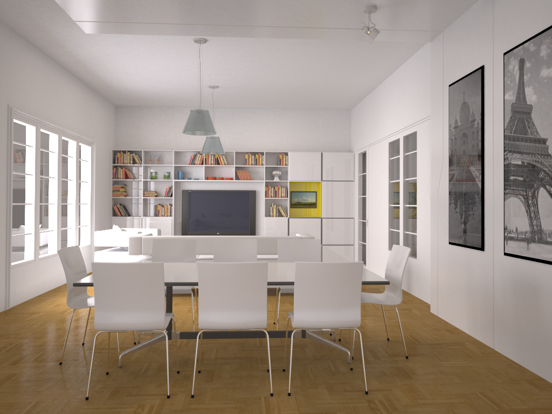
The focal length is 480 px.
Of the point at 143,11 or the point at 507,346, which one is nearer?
the point at 507,346

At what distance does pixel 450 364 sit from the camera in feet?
12.9

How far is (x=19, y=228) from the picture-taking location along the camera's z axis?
631 centimetres

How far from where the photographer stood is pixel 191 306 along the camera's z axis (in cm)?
608

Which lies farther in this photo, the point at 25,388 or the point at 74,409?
the point at 25,388

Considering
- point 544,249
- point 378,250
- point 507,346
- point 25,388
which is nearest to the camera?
point 25,388

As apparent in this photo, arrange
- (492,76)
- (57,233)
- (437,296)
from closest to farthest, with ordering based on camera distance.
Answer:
1. (492,76)
2. (437,296)
3. (57,233)

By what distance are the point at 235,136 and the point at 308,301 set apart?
802 cm

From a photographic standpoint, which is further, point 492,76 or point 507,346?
point 492,76

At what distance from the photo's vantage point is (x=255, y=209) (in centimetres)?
1081

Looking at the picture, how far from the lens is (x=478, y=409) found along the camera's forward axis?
3.08 metres

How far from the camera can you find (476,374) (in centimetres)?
372

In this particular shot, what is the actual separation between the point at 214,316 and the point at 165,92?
701cm

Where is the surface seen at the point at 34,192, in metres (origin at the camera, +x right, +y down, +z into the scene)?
(-3.36, -0.07, 6.66)

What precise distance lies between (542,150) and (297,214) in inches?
295

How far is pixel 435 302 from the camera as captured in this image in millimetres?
5706

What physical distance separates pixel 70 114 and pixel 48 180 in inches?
54.3

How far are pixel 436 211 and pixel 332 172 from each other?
5.10 meters

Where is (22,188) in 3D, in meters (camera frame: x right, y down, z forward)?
(-3.39, -0.11, 6.40)

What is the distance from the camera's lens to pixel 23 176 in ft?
21.0

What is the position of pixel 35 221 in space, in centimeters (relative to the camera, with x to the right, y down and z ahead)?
(-337, 34, 670)

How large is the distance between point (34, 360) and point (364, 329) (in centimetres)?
314

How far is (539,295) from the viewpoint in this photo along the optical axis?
3.70 m
